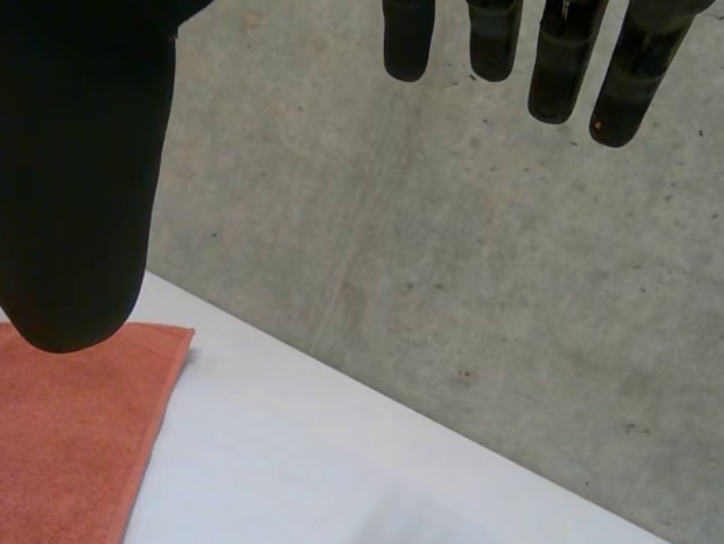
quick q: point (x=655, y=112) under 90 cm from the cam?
Yes
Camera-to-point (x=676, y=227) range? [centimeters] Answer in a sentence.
Point (x=676, y=227) has a depth from the camera of 58.6 cm.
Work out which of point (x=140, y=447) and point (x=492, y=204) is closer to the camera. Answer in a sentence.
Of point (x=492, y=204) and point (x=140, y=447), the one nearer the lens is point (x=140, y=447).
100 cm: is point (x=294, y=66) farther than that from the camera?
No
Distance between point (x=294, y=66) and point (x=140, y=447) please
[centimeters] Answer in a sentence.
The straight-line distance between point (x=294, y=66) and point (x=140, y=447) is 52.3 cm.
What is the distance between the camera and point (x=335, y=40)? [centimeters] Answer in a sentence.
Seen from the camera, point (x=335, y=40) lies at a depth of 71.5 cm.
